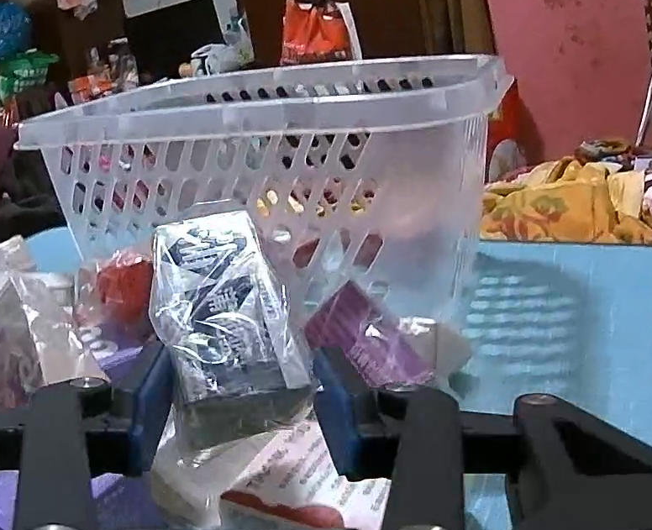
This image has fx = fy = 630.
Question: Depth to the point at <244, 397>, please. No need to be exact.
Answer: 12 cm

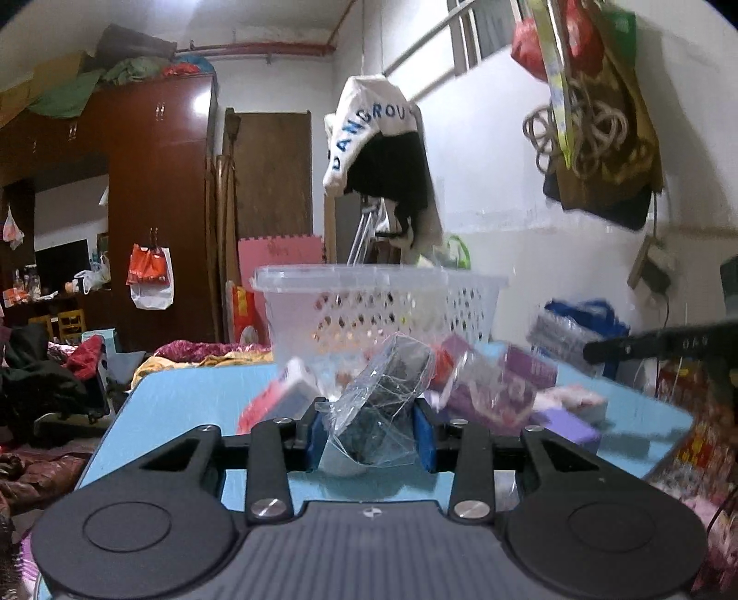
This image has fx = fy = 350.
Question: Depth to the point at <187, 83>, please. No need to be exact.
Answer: 183 cm

